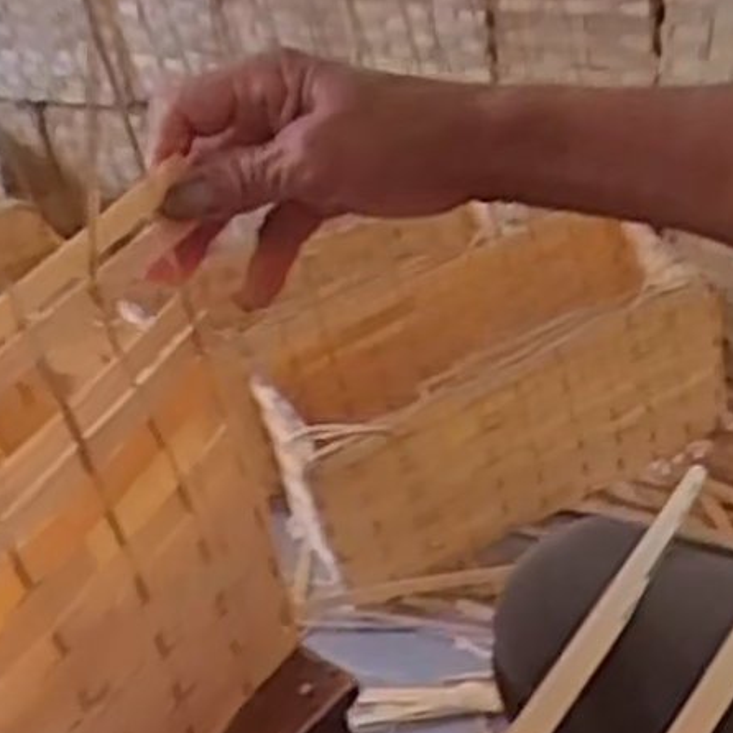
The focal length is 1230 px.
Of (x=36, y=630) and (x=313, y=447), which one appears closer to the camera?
(x=36, y=630)

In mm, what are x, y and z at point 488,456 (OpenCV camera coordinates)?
(108, 79, 1084)

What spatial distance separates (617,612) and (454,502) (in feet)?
1.85

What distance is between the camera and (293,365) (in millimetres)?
1187

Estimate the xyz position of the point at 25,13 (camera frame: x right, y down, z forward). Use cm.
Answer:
(-47.1, -48.8, 172.5)

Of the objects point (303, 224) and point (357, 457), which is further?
point (357, 457)

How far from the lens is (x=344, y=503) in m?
1.06

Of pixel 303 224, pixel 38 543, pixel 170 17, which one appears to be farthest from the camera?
pixel 170 17

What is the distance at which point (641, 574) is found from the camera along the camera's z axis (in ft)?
1.81

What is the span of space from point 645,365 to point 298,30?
674 millimetres

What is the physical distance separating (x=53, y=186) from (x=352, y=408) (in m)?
1.00

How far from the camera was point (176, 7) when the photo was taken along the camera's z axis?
1.52m

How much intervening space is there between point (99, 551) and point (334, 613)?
671mm

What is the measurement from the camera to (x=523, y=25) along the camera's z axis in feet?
4.00

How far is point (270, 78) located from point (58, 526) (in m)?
0.19

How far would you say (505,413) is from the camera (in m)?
1.06

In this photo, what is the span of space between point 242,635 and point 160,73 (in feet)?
3.73

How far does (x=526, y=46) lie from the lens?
124.8 cm

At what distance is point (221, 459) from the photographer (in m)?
0.54

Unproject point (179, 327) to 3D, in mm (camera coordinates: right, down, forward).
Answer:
(-76, -16, 507)

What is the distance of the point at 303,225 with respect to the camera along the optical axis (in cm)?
50.0

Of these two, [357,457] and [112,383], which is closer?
[112,383]

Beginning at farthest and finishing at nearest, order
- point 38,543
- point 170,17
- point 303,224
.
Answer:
point 170,17 → point 303,224 → point 38,543
